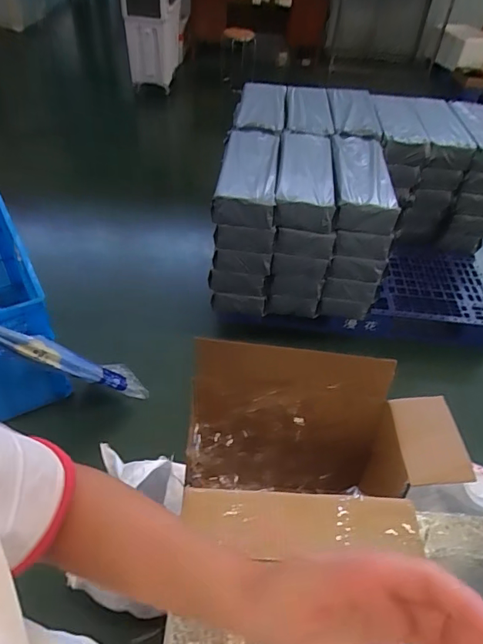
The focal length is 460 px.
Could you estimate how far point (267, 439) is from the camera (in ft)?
3.375

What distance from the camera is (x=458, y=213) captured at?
245.9 centimetres

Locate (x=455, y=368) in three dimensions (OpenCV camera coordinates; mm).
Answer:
(1014, 221, 2179)

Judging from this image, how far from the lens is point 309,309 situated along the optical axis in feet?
6.614

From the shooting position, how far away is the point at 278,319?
225.5 centimetres

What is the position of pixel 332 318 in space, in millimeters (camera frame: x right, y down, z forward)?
(431, -15, 2172)

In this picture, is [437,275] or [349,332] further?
[437,275]

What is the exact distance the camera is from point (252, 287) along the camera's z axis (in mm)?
1899

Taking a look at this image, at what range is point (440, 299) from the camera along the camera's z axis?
90.66 inches

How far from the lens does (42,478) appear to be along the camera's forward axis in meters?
0.350

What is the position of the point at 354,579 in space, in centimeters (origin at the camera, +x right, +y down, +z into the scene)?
(5.7, 13.1, 23.4)

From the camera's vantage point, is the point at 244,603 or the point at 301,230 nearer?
the point at 244,603

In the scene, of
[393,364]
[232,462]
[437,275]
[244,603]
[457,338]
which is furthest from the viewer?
[437,275]

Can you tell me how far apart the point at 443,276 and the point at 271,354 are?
1835 millimetres

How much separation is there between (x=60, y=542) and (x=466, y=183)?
2542 millimetres

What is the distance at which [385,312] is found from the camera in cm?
214.2

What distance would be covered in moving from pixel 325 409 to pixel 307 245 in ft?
3.126

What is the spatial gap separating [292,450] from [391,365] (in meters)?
0.312

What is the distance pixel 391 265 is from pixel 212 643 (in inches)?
85.03

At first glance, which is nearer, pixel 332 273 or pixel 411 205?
pixel 332 273

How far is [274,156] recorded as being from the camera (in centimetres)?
192.3

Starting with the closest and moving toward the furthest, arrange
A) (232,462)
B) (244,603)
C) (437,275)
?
(244,603), (232,462), (437,275)
